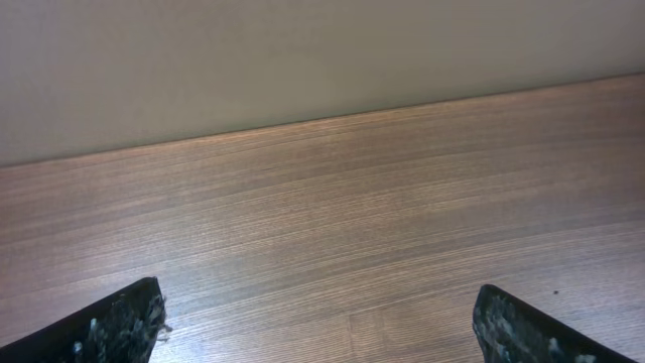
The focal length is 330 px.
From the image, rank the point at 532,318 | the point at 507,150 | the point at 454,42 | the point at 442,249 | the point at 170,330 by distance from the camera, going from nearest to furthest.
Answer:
1. the point at 532,318
2. the point at 170,330
3. the point at 442,249
4. the point at 454,42
5. the point at 507,150

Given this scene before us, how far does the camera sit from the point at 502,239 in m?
0.41

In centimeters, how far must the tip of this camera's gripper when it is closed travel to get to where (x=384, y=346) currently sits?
30.6

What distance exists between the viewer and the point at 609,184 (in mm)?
446

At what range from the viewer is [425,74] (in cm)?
48.0

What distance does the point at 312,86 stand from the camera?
0.46 m

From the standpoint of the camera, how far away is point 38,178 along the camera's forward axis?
1.534 ft

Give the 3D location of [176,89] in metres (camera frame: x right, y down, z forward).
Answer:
(-0.191, -0.122, 0.425)

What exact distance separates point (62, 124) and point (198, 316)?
0.32 m

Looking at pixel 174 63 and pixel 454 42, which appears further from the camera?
pixel 454 42

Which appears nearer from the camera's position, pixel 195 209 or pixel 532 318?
pixel 532 318

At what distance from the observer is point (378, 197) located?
1.454 feet

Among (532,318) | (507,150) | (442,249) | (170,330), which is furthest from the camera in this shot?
(507,150)

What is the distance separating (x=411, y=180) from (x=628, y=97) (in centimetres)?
39.7

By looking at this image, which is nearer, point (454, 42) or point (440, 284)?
point (440, 284)

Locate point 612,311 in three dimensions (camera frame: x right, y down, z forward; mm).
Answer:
(330, 147, 368)

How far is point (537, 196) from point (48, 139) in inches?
27.01

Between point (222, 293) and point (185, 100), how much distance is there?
0.26 m

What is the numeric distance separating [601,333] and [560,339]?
41.7cm

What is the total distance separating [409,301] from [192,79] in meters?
0.38

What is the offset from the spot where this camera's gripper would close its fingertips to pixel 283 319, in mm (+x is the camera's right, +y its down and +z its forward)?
(-44, 122, 276)

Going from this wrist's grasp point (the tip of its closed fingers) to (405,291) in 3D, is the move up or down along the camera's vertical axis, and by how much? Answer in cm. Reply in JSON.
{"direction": "down", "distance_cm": 9.5}

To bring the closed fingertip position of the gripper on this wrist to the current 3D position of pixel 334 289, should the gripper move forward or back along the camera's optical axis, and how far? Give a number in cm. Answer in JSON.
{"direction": "forward", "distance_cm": 29.0}

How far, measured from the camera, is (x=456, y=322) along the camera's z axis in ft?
1.20

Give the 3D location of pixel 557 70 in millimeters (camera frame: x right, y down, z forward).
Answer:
(379, -181, 521)

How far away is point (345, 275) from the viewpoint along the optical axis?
0.39 meters

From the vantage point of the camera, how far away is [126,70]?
15.21 inches
